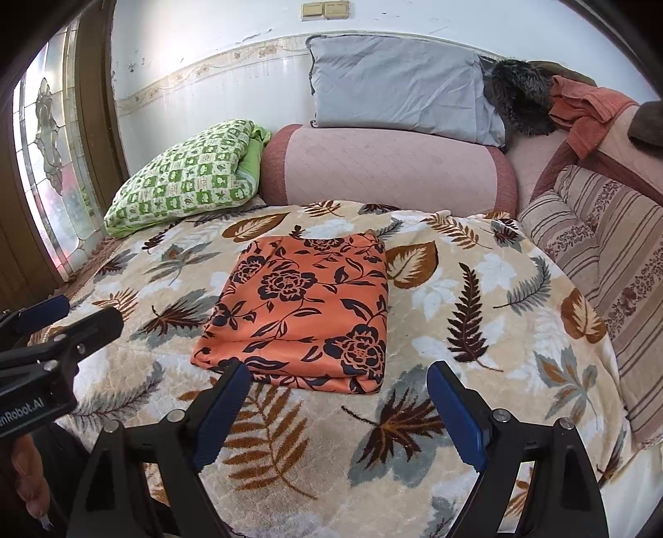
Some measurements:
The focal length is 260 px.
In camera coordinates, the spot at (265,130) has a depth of 30.5in.
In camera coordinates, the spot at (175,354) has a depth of 12.6in.
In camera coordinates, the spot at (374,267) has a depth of 16.0in.
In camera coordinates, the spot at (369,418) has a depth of 10.3in.
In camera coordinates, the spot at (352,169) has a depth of 26.0in.
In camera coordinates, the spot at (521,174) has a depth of 24.3in.
